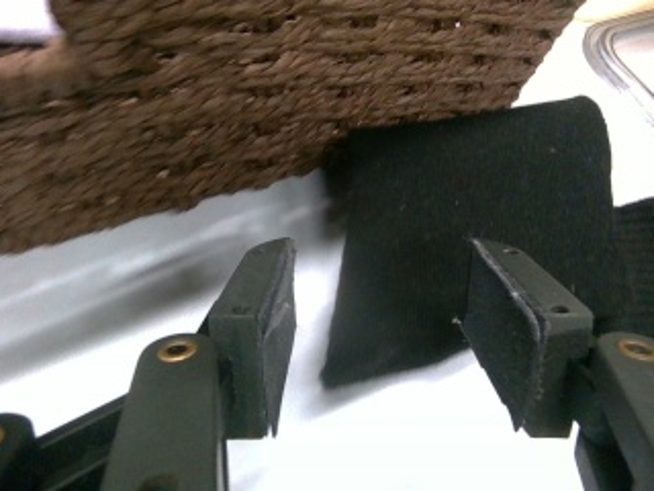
The basket wall at <213, 101> is how far from the spot at <9, 397> (cm)? Answer in JSON.

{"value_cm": 8.8}

How far is it from the spot at <375, 84> over to the spot at <552, 64> (cm)? Answer in JSON.

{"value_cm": 12.7}

From where this photo was taken, how far away is the basket wall at <213, 101> (cm)? Answer in JSON.

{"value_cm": 11.1}

Relative to the camera, is the spot at <375, 84> nearer than the spot at <511, 95>? Answer in JSON.

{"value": true}

Depth of the spot at <3, 228> from the viewer (cm)? Answer in JSON.

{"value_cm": 11.3}

